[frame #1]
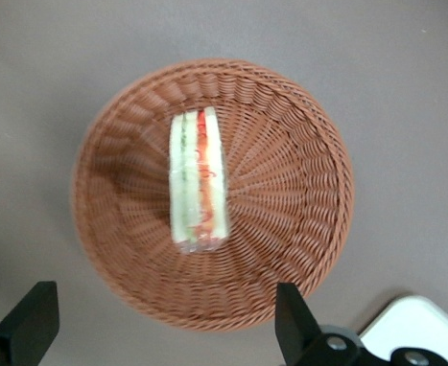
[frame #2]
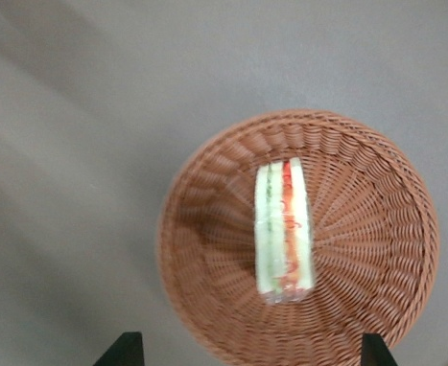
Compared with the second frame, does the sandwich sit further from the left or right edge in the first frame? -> Right
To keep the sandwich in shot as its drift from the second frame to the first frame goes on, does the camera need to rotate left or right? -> Left
